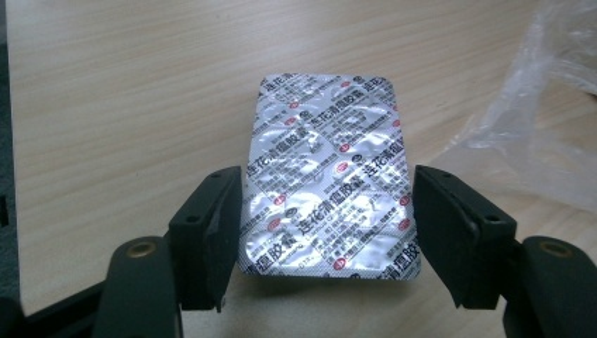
**is the surface at 182,220 behind the surface at 572,226 depth-wise
Write 1 for yes and 0 for no.**
0

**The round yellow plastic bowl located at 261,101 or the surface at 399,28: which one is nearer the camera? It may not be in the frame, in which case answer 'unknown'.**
unknown

**Point to a wooden table. It may not be in the frame, in which case answer 'unknown'.**
127,106

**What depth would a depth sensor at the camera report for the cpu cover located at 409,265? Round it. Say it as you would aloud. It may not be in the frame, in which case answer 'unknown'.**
unknown

